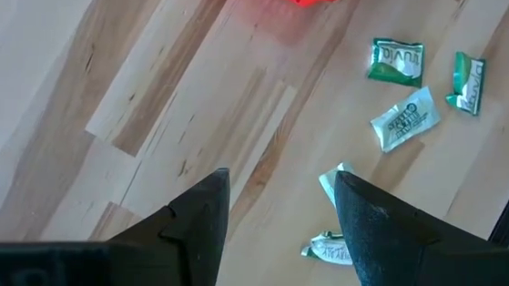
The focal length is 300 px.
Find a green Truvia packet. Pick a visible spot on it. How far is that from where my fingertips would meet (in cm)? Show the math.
Where the fingertips would meet: pixel (287, 186), depth ≈ 11.0 cm
Green Truvia packet: pixel (398, 56), depth ≈ 25.3 cm
Forward = object depth - fingertip depth = 25.3 - 11.0 = 14.3 cm
Right of the fingertips ≈ 10.9 cm
Down from the fingertips ≈ -8.7 cm
Total distance = √(forward² + right² + down²) = √(14.3² + 10.9² + (-8.7)²) = 20.0 cm
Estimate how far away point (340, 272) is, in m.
0.256
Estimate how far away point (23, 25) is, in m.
0.220
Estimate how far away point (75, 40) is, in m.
0.225
